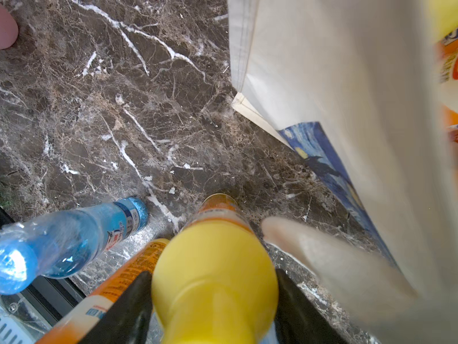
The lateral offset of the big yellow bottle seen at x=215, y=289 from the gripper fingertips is 0.1 centimeters right.
